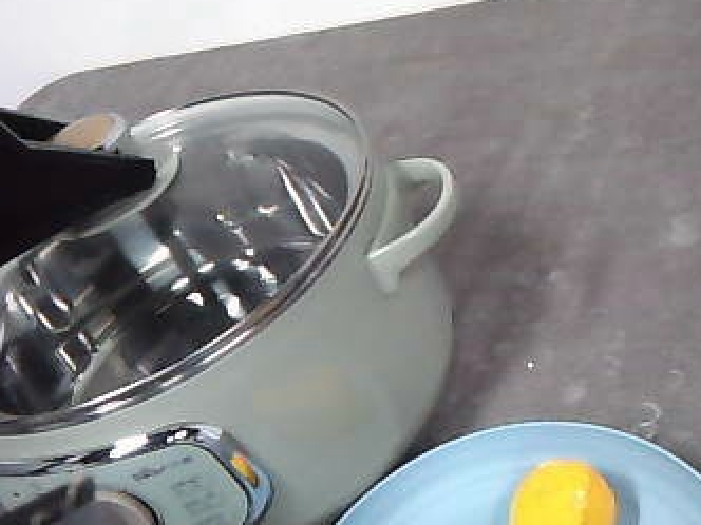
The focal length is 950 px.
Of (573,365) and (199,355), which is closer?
(199,355)

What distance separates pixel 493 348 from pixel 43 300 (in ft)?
0.808

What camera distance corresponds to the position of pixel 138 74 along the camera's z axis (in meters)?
1.055

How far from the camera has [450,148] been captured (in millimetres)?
697

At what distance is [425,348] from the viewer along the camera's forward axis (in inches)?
18.08

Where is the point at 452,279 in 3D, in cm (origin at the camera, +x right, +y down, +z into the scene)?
(6.3, 1.0, 58.1)

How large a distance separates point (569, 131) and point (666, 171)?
0.307 feet

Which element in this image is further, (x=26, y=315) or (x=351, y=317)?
(x=26, y=315)

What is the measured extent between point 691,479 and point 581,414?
8.6cm

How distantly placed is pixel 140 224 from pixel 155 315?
5.2cm

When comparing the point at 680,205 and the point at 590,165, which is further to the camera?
the point at 590,165

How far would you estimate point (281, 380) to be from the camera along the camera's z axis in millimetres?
395

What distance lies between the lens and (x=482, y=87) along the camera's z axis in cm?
74.8

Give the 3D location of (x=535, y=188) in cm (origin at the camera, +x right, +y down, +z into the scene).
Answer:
(12.1, -4.9, 62.1)

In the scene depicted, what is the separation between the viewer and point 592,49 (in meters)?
0.728

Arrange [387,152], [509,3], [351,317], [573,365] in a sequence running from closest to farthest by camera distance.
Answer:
[351,317] < [573,365] < [387,152] < [509,3]

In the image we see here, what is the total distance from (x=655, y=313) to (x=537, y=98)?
0.859ft

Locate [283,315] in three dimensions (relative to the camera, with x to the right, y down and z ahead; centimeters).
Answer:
(-2.7, 2.1, 38.7)

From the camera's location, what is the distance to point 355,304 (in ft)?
1.354

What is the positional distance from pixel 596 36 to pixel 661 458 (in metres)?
0.439

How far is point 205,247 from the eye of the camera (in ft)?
1.849

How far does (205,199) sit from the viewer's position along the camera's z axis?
1.820 ft

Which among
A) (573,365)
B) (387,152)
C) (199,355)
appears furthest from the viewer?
(387,152)
